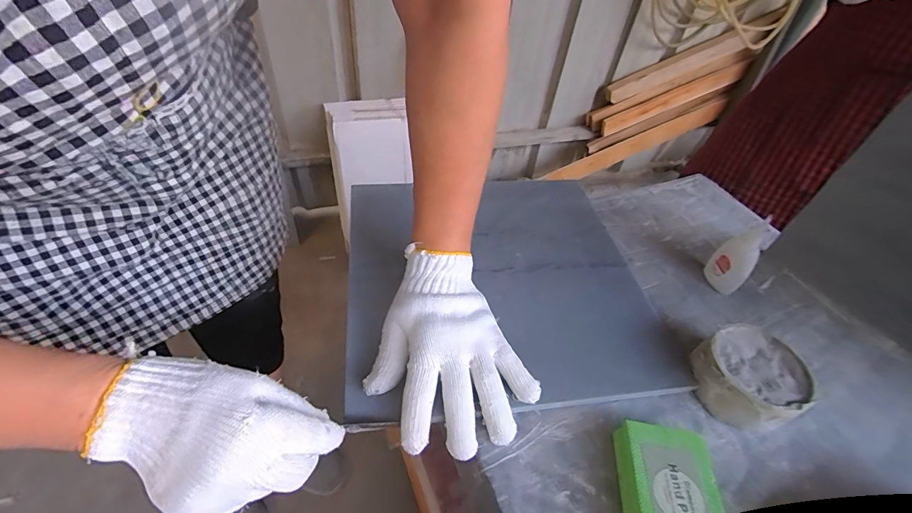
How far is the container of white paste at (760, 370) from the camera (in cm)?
36.4
